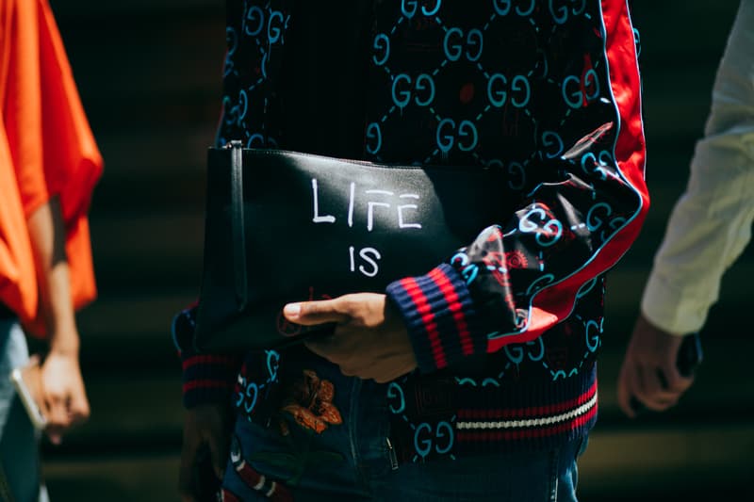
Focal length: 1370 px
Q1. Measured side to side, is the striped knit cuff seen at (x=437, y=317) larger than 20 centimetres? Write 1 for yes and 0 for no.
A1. 0

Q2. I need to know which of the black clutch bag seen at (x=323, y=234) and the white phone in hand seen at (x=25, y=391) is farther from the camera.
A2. the white phone in hand

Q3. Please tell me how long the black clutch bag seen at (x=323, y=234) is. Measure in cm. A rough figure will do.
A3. about 31 centimetres

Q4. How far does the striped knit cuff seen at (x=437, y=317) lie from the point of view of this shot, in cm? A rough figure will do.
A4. about 130 centimetres

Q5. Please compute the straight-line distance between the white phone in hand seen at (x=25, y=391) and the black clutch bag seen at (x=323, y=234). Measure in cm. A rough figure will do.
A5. about 61 centimetres

